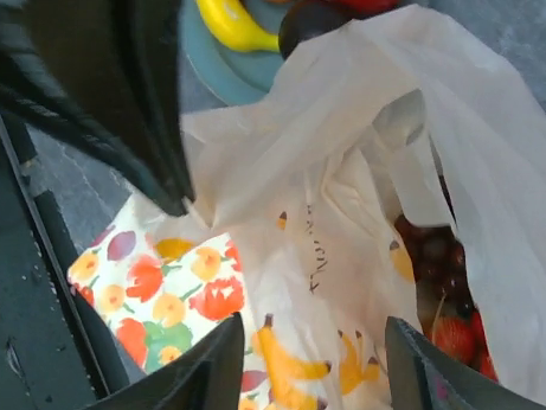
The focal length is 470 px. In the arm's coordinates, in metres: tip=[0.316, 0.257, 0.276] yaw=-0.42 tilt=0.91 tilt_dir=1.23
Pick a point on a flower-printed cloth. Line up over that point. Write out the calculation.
Flower-printed cloth: pixel (164, 292)
Where the gripper would land: (347, 303)
Gap right in the picture: about -0.158 m
Gap up in the picture: about 0.012 m
Picture right, in the arm's axes = (cos(yaw), sin(yaw)) = (cos(-0.42), sin(-0.42)) = (0.913, -0.408)
Picture up, in the arm's axes = (-sin(yaw), cos(yaw)) = (0.408, 0.913)
Move = gap right * picture right + gap up * picture up = -0.158 * (0.913, -0.408) + 0.012 * (0.408, 0.913) = (-0.139, 0.075) m
Target = tip + move = (0.316, 0.257) + (-0.139, 0.075) = (0.177, 0.332) m
Distance to move = sqrt((-0.139)^2 + 0.075^2) = 0.158 m
Lined up to begin with (within 0.02 m)? 0.158 >= 0.02, so no
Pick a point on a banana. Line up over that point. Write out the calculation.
Banana: pixel (230, 23)
Where the gripper would land: (347, 303)
Gap right in the picture: about -0.094 m
Gap up in the picture: about 0.237 m
Picture right, in the arm's axes = (cos(yaw), sin(yaw)) = (cos(-0.42), sin(-0.42)) = (0.913, -0.408)
Picture up, in the arm's axes = (-sin(yaw), cos(yaw)) = (0.408, 0.913)
Move = gap right * picture right + gap up * picture up = -0.094 * (0.913, -0.408) + 0.237 * (0.408, 0.913) = (0.011, 0.255) m
Target = tip + move = (0.316, 0.257) + (0.011, 0.255) = (0.327, 0.512) m
Distance to move = sqrt(0.011^2 + 0.255^2) = 0.255 m
Lined up to begin with (within 0.02 m)? 0.255 >= 0.02, so no
